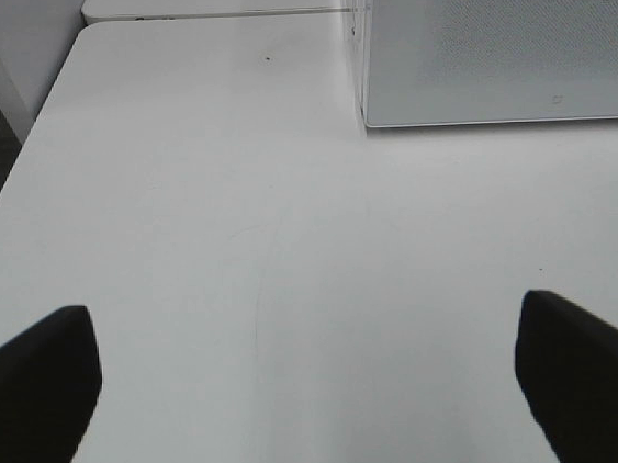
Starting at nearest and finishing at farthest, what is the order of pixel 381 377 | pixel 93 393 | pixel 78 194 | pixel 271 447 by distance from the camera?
pixel 93 393 < pixel 271 447 < pixel 381 377 < pixel 78 194

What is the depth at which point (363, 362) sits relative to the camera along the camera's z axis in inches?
15.39

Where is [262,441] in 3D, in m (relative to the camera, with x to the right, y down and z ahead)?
(-0.030, 0.137, 0.359)

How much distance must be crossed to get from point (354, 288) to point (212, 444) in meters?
0.155

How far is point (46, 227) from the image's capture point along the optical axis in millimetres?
486

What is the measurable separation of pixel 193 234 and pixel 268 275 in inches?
3.25

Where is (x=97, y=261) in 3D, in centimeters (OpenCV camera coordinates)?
(-17.8, 2.5, 46.0)

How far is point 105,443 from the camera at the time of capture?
36.2 centimetres

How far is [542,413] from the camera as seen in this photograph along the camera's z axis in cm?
11.4

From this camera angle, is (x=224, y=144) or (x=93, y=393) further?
(x=224, y=144)

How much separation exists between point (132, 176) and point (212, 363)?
0.222 meters

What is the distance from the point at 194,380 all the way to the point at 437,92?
0.328 metres

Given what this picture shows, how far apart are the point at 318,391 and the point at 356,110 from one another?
0.313 m

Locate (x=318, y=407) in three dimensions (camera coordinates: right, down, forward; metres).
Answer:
(0.007, 0.119, 0.371)

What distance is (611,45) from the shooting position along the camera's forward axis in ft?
1.529

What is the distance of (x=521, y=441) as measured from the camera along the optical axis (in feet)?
1.155

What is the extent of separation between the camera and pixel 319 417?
0.367m

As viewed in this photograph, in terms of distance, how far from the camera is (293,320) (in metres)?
0.415

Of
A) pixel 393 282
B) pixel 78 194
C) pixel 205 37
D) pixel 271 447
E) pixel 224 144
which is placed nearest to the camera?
pixel 271 447

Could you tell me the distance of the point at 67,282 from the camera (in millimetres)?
447

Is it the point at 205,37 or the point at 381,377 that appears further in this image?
the point at 205,37

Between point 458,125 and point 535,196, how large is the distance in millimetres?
111

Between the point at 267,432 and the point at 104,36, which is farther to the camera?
the point at 104,36
